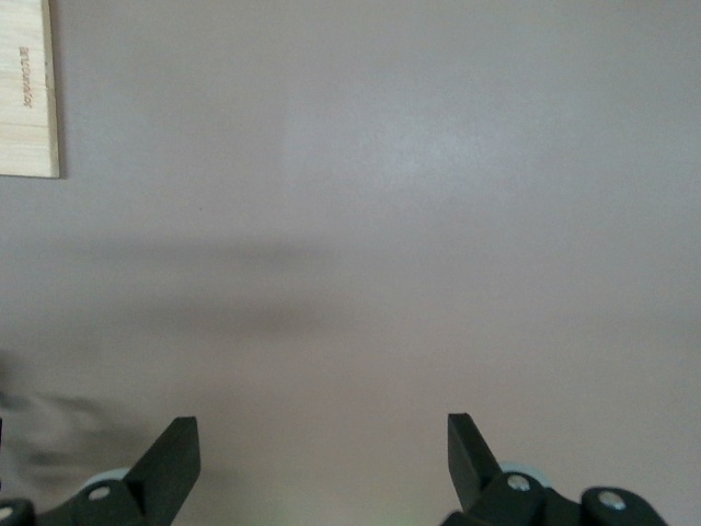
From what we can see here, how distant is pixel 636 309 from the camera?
605mm

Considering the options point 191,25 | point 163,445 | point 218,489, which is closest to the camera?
point 163,445

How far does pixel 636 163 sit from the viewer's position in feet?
1.866

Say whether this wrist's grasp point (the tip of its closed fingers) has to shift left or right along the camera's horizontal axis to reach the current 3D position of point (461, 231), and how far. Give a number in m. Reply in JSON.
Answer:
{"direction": "right", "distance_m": 0.160}

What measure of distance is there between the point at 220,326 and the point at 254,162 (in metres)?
0.233

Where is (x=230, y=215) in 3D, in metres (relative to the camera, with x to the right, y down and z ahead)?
(-0.166, -0.067, 0.573)

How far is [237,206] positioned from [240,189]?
0.024 metres

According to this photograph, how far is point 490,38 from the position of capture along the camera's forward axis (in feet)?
1.767

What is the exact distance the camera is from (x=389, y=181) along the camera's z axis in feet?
1.865

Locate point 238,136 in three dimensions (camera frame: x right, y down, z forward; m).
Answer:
(-0.151, -0.168, 0.555)

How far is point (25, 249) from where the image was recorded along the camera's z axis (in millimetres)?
576

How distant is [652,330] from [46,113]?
87.4 cm

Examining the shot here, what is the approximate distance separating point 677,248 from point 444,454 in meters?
0.448

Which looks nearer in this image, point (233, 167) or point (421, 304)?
point (233, 167)

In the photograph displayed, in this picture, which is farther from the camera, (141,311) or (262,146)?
(141,311)

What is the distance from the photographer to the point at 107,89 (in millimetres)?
541

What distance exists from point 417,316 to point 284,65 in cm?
38.0

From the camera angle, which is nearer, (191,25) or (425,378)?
(191,25)

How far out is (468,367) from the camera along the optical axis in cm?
61.7

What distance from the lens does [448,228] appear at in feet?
1.905

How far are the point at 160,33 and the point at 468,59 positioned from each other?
15.48 inches

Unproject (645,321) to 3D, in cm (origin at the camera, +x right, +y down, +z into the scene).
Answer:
(42.4, 8.2, 60.9)

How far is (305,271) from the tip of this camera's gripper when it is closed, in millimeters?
431

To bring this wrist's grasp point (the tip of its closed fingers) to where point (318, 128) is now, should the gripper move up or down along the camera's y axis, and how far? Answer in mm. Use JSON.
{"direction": "up", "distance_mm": 238}

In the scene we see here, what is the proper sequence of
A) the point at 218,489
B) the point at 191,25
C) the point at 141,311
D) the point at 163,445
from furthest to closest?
the point at 218,489
the point at 141,311
the point at 191,25
the point at 163,445

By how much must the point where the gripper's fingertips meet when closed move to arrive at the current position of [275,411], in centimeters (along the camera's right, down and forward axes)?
(-10.4, 15.7, 46.1)

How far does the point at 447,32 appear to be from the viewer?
21.11 inches
